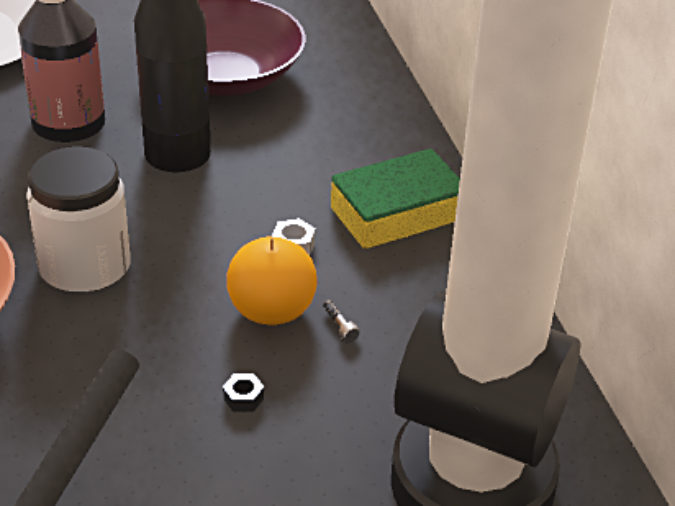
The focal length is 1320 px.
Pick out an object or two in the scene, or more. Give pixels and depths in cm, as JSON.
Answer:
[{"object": "bottle", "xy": [61, 64], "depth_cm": 116.6}, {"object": "jar", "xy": [79, 220], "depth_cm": 100.9}]

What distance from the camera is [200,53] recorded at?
112.7 cm

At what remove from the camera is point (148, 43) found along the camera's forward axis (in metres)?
1.11

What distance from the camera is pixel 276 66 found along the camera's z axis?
1312 millimetres

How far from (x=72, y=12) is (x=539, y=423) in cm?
59.6

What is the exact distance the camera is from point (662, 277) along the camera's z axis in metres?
0.87

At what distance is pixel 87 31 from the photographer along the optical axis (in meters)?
1.17

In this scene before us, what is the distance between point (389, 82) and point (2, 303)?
0.49 metres

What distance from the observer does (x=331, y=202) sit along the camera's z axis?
1.15 m

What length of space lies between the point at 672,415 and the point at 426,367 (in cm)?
19.1

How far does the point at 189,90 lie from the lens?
113.9cm

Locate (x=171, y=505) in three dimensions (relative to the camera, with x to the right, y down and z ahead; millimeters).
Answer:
(-113, 171, 902)

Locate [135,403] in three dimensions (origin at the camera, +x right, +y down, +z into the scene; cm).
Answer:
(-14.8, 11.0, 97.2)

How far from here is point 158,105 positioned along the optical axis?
114.5cm
